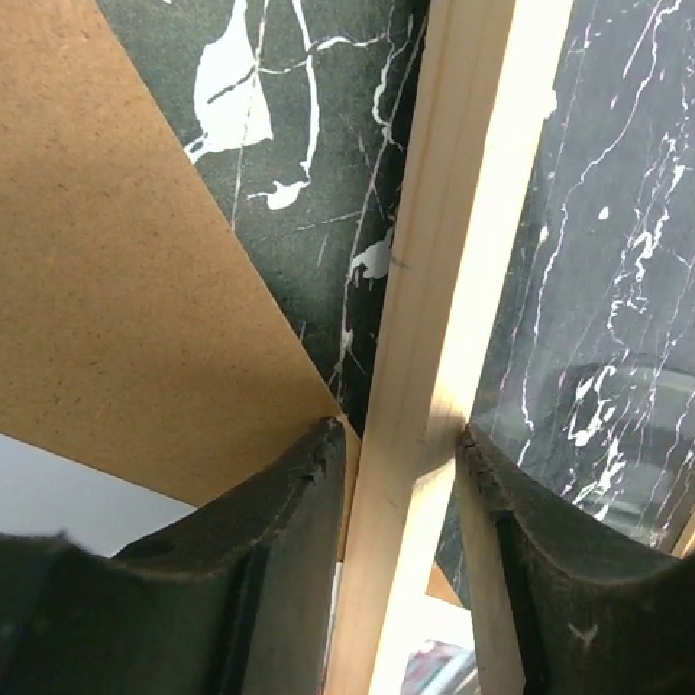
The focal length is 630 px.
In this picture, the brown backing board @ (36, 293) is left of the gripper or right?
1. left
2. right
1

